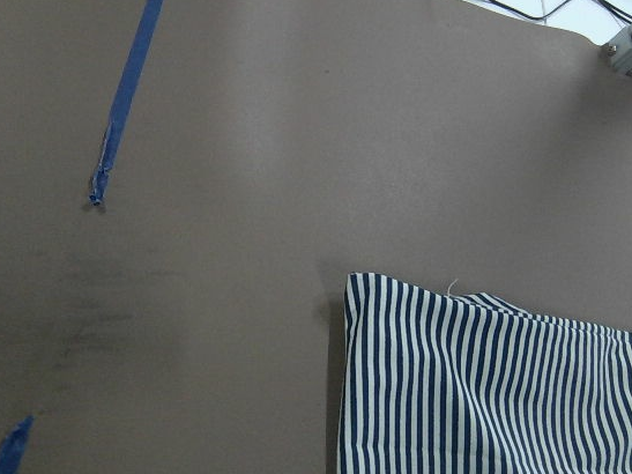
Input: How much farther from the viewer is point 492,158 than point 178,192 in centimetres? Roughly is fine. Tell me briefly.
Output: About 8 centimetres further away.
Input: How much farther from the viewer is point 304,132 than point 467,424 in centimetres? Roughly is fine. Tell me briefly.
Output: About 5 centimetres further away.
Input: How much farther from the viewer is point 474,121 than point 467,422 in centimetres? Roughly is fine. Tell me briefly.
Output: About 10 centimetres further away.
Input: So how far away from us is point 398,64 in this picture in centimetres? Roughly is fine. Tell me briefly.
Output: 39 centimetres from the camera.
Input: Give an estimate of the distance between point 178,192 and point 304,132. I need it in centimetres. Roughly is fine. Tell me briefly.
Output: About 9 centimetres apart.
